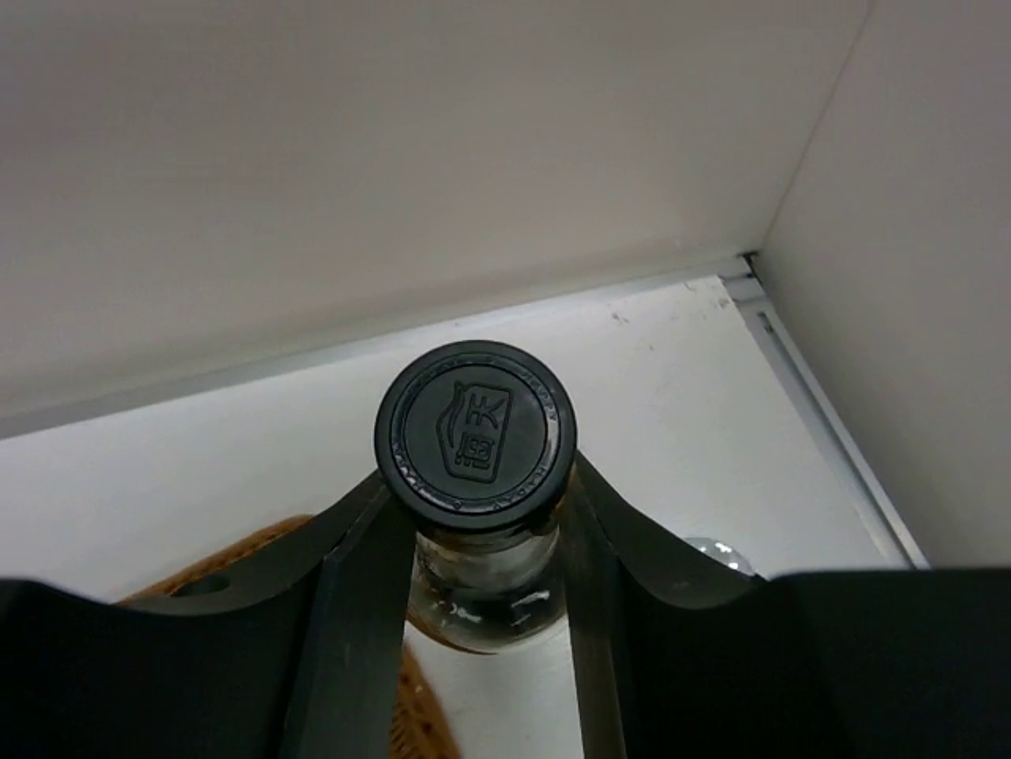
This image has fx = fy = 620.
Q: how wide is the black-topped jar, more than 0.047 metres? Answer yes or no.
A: no
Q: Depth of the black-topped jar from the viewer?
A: 0.103 metres
